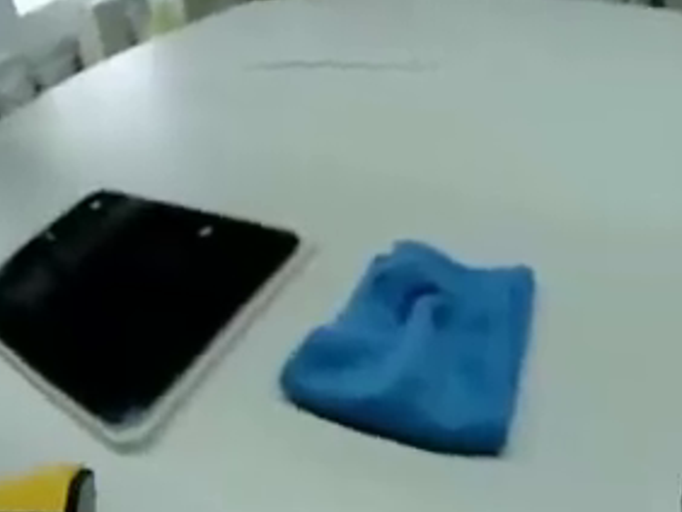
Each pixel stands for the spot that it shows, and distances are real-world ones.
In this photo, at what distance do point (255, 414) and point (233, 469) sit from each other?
29 mm

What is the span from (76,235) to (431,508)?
12.58 inches

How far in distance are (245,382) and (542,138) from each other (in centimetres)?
29.9

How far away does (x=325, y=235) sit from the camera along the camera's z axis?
31.2 cm

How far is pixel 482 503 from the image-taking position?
0.164 metres

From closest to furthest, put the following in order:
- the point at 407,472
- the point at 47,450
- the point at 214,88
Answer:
1. the point at 407,472
2. the point at 47,450
3. the point at 214,88

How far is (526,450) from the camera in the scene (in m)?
0.179

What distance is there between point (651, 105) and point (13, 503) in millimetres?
543

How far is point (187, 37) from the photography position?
0.961 m

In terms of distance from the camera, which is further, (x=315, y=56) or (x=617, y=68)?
(x=315, y=56)

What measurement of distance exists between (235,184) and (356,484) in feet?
0.859

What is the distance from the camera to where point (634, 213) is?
286 mm

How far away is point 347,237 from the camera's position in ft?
1.008

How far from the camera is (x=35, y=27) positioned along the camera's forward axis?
3951 mm

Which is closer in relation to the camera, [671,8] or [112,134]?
[112,134]

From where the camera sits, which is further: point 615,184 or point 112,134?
point 112,134

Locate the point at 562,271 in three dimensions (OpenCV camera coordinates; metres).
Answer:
(0.119, 0.009, 0.256)

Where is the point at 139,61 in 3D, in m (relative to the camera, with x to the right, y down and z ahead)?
(-0.383, -0.365, 0.857)

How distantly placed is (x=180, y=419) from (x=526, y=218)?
0.740 ft

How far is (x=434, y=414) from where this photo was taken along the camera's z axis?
18.6cm

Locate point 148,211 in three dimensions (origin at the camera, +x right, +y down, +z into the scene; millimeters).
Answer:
(-144, -33, 361)

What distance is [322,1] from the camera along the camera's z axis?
3.483 feet

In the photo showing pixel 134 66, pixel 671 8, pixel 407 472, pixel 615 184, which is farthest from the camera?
pixel 671 8
